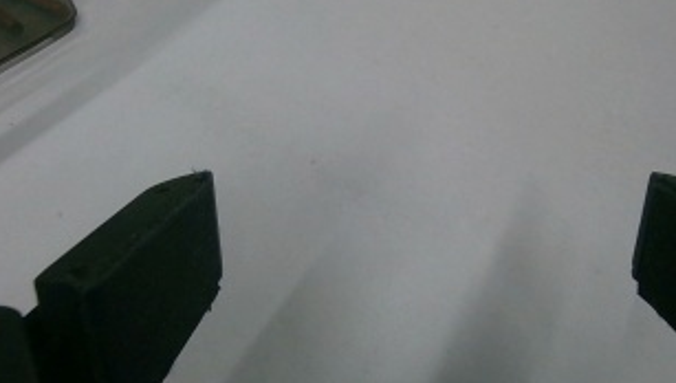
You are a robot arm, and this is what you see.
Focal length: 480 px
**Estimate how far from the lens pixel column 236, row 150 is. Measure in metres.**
0.152 metres

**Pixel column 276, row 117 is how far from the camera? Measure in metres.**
0.160 metres

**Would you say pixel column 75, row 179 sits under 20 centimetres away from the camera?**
yes

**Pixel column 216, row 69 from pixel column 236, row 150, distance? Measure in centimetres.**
3.7 centimetres

